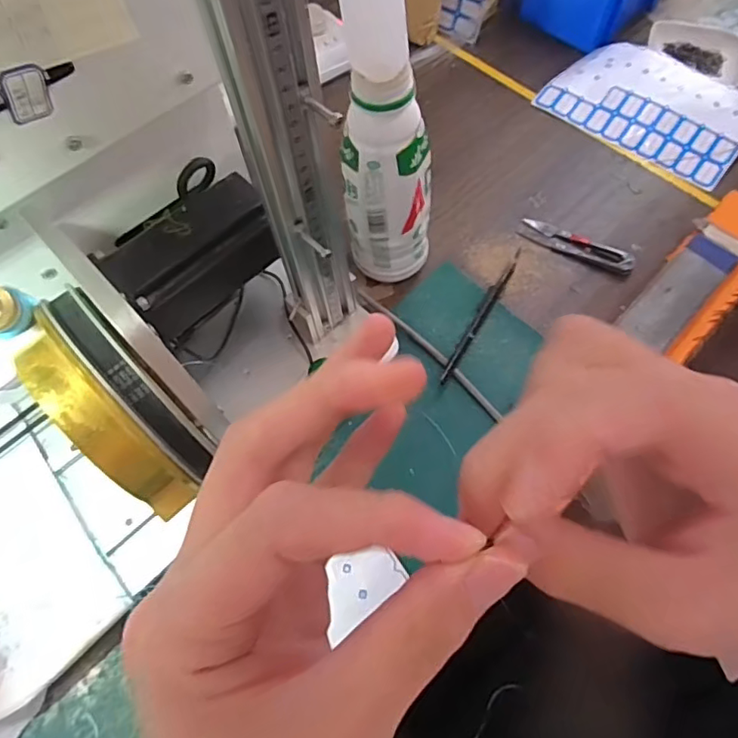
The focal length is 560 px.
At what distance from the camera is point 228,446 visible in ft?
0.541

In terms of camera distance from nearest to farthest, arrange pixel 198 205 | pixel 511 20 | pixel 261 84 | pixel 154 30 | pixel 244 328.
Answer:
pixel 261 84 < pixel 154 30 < pixel 198 205 < pixel 244 328 < pixel 511 20

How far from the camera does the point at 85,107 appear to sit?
27.3 centimetres

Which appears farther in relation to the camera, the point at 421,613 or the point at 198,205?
the point at 198,205

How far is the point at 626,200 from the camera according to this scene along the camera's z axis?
51.6 centimetres

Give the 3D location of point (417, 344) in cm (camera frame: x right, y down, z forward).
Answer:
(4.1, -2.4, 45.9)

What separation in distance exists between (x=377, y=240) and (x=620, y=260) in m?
0.218

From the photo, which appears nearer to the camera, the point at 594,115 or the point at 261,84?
the point at 261,84

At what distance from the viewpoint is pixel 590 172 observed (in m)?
0.535

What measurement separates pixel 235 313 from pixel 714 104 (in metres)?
0.511

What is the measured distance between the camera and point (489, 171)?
0.536m

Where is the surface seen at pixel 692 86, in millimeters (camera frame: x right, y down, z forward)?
(332, -291, 538)

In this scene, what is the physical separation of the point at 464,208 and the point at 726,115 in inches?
10.93

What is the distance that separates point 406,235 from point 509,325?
114 millimetres

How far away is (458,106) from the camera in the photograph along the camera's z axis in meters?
0.566

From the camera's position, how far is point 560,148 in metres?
0.546

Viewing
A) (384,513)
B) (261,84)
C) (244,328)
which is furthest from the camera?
(244,328)

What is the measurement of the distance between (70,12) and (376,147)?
17.8 centimetres

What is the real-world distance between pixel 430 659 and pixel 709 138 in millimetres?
580

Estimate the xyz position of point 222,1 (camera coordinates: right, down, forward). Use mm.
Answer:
(-54, -137, 196)

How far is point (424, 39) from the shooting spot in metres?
0.591

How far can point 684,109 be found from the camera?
53.6 cm

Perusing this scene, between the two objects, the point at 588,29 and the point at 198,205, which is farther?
the point at 588,29
